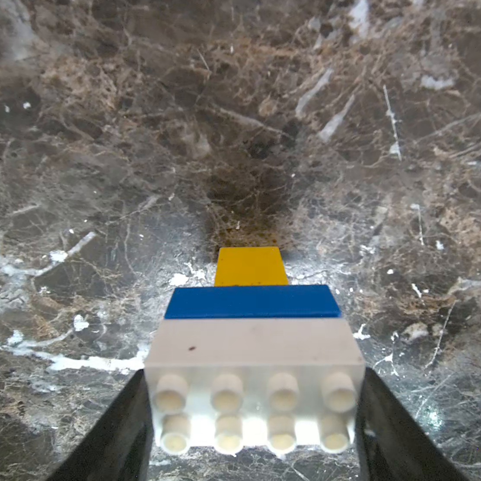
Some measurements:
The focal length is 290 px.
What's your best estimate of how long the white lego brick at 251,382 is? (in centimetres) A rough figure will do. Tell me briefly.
About 6 cm.
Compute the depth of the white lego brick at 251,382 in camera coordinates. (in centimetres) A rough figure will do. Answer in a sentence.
I'd estimate 8 cm.
